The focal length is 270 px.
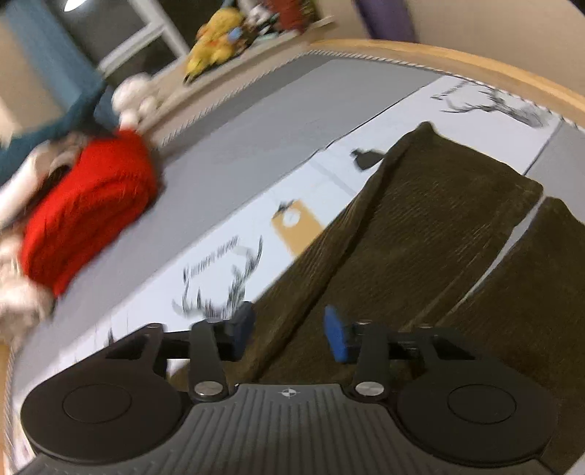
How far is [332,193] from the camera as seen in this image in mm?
424

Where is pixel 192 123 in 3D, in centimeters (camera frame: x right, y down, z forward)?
(-41.9, -52.3, 105.1)

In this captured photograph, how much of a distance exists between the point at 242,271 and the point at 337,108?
1.461 ft

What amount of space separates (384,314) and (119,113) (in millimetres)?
1320

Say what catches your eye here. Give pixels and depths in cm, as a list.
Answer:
- red knitted garment (88, 208): 59.6 cm

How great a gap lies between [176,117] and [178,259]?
0.85m

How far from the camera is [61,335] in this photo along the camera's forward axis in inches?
22.58

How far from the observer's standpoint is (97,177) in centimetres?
59.7

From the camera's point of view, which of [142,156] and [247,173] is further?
[142,156]

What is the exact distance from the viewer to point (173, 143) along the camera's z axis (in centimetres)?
100.7

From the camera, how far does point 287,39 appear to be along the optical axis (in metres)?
0.98

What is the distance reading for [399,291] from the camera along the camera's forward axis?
0.894 feet

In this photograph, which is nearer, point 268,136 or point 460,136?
point 460,136

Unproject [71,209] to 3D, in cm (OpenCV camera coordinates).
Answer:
(-59.3, -9.5, 57.0)

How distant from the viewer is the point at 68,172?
0.63m

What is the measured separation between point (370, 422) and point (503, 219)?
32.4 centimetres

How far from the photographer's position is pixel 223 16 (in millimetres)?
937

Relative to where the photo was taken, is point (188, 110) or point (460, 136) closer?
point (460, 136)
